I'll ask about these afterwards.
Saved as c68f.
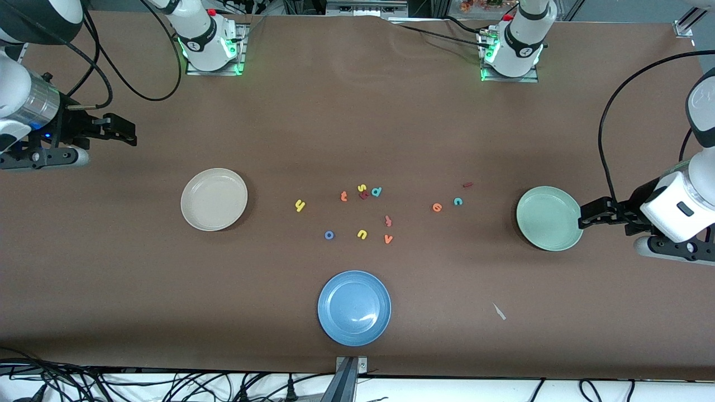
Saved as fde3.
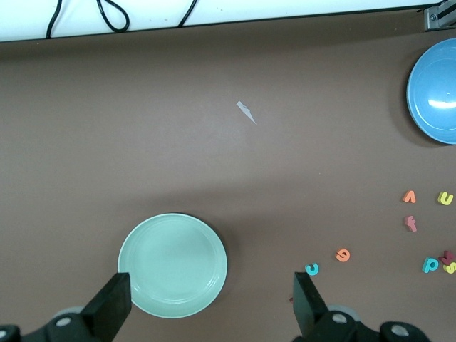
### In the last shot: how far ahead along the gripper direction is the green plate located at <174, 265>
Close to 347mm.

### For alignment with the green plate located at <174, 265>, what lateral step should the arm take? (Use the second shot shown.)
Should be 97mm left.

